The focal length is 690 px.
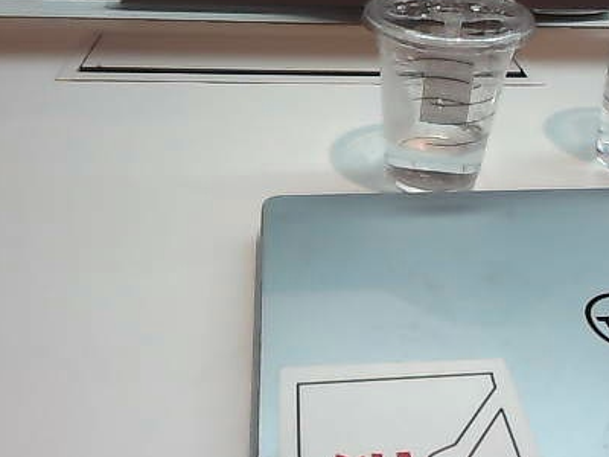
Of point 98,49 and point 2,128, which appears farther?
point 98,49

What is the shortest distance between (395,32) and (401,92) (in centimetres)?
3.7

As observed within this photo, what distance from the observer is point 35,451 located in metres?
0.270

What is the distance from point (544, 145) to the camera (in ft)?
1.565

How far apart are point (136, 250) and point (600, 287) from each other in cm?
23.6

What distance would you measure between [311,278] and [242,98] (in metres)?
0.254

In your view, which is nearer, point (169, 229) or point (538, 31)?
point (169, 229)

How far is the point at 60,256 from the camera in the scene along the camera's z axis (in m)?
0.371

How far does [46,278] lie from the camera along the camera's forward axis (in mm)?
357

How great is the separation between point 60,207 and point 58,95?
6.43 inches

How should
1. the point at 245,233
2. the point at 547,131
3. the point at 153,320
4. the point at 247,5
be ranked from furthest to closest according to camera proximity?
the point at 247,5 > the point at 547,131 > the point at 245,233 > the point at 153,320

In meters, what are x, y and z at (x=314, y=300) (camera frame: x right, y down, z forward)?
(0.004, 0.032, 0.309)

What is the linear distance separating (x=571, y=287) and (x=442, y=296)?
0.062 m

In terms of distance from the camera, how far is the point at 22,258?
1.215 feet

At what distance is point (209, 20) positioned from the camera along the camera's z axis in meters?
0.691

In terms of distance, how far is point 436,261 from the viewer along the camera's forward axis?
13.04 inches

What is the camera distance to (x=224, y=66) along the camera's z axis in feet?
1.946

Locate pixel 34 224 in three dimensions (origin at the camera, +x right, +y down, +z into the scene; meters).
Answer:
(-0.147, -0.002, 0.396)

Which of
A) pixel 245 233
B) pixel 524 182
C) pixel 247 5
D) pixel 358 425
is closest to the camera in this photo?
pixel 358 425

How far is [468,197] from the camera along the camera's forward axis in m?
0.380

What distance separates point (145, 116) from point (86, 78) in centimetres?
8.9

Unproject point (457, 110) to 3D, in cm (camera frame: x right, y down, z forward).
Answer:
(8.6, -6.6, 38.1)

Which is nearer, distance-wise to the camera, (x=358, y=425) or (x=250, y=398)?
(x=358, y=425)
